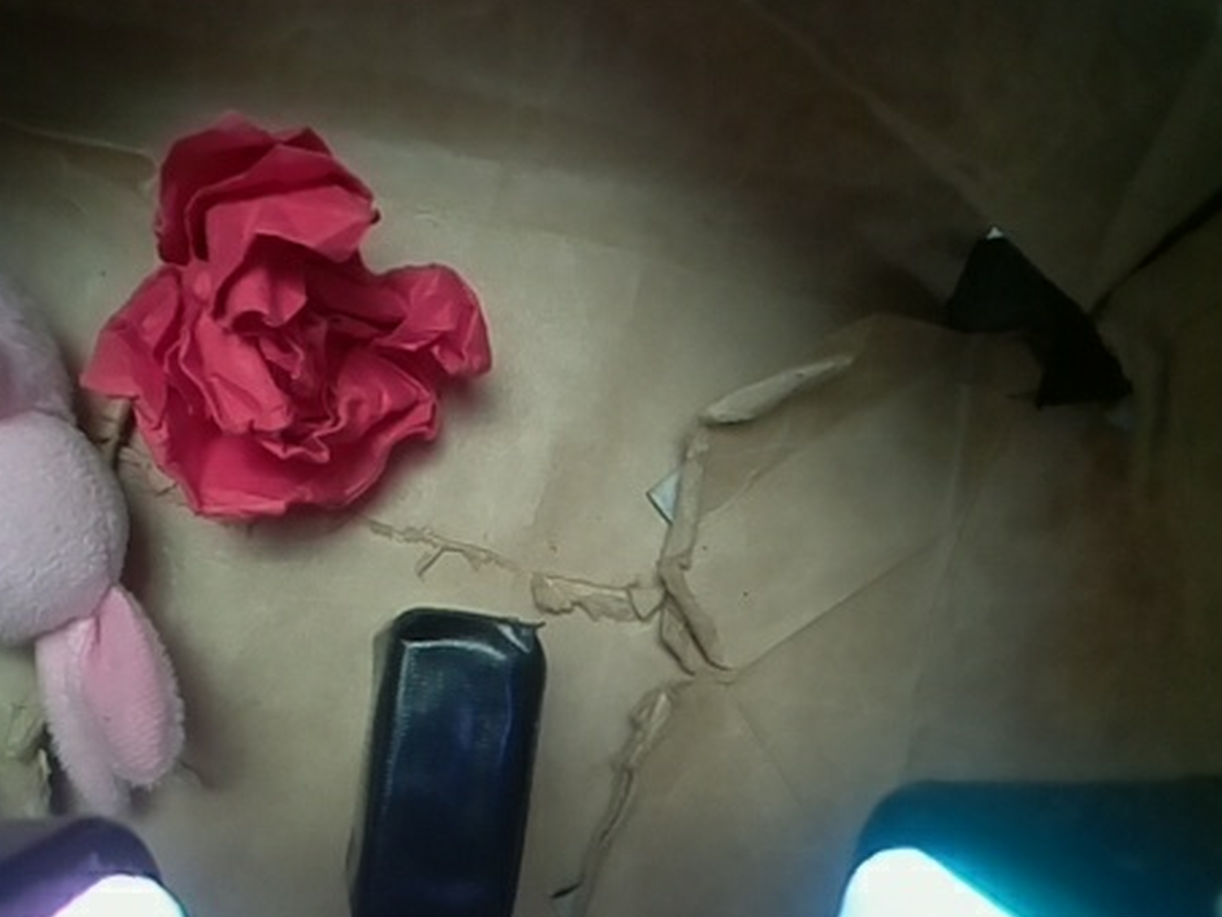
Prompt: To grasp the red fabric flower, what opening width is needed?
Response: 5.0 cm

